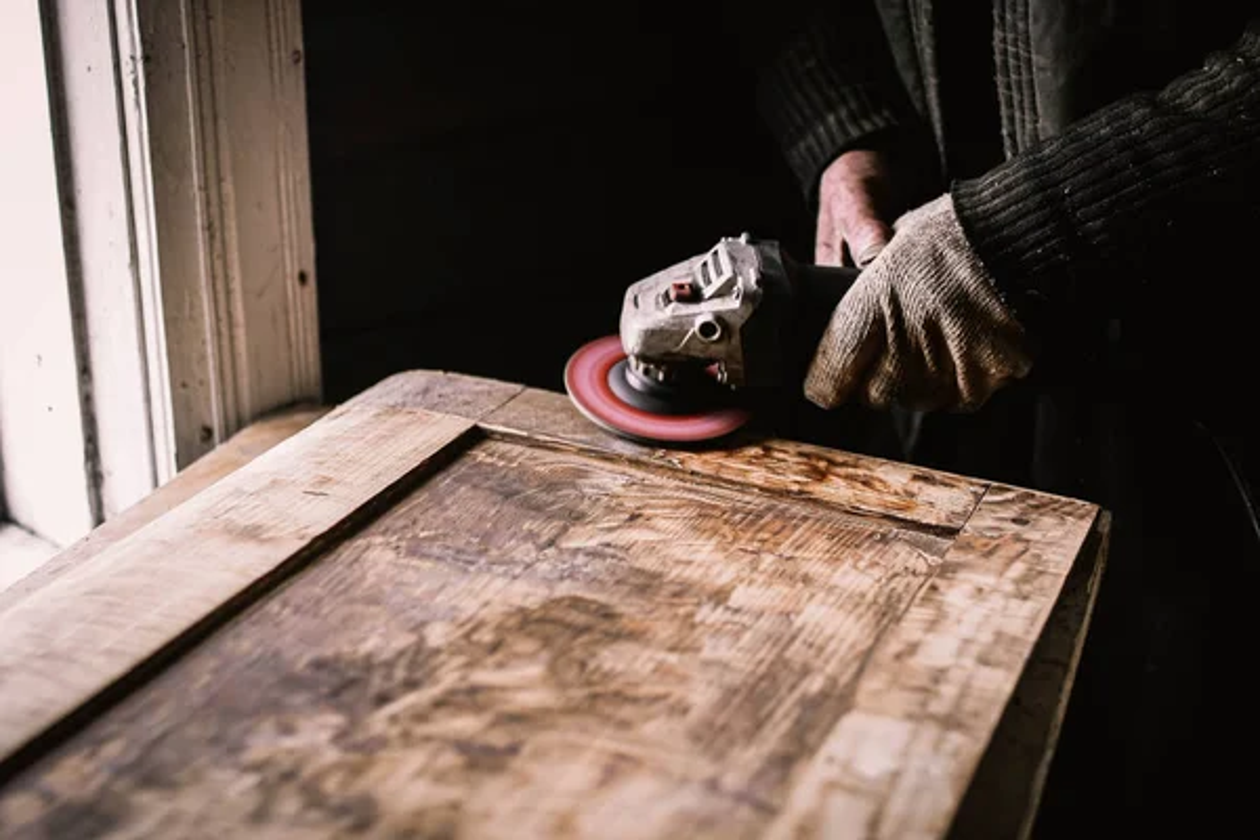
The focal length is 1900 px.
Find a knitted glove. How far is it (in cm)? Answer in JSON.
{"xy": [920, 326], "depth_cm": 126.1}
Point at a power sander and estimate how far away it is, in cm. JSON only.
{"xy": [706, 343], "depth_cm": 123.7}
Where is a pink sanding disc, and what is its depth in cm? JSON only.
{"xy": [631, 416], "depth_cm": 129.5}
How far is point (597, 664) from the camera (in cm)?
104.6
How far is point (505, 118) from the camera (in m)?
1.693
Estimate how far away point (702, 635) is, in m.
1.073
